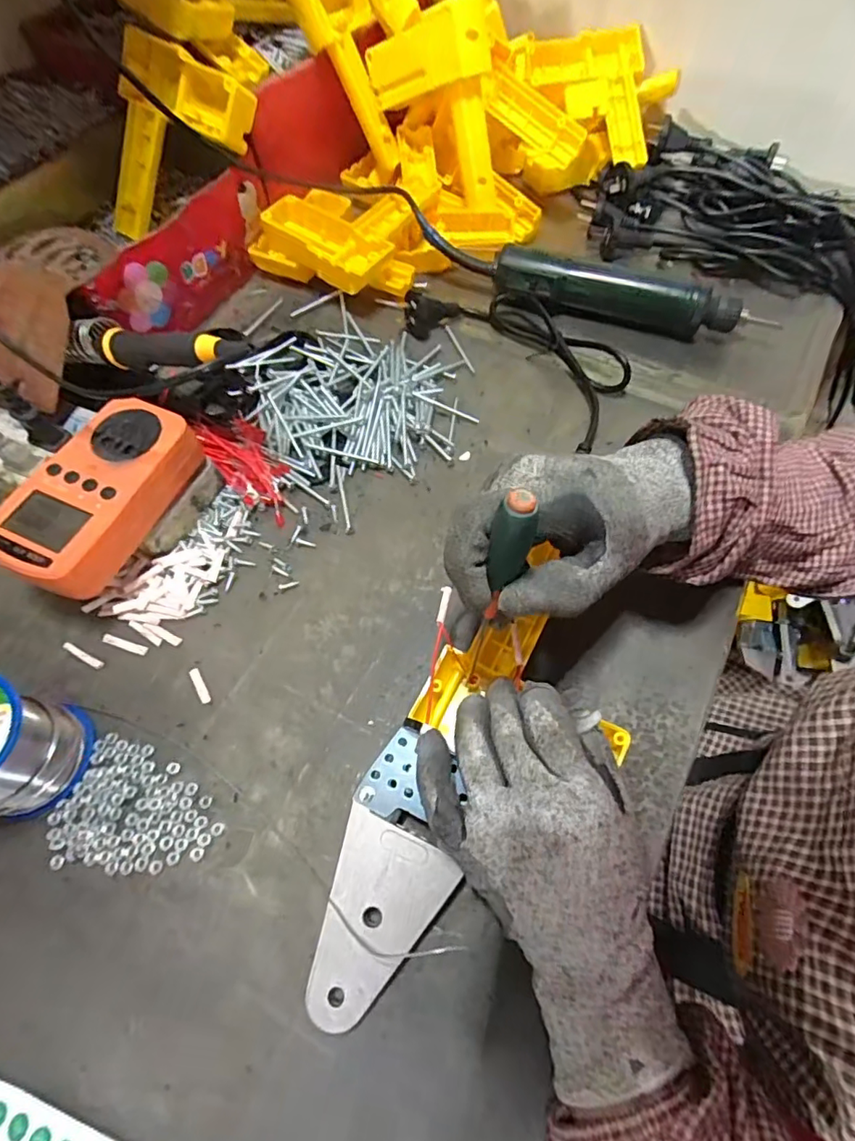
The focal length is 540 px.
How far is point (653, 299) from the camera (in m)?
0.456
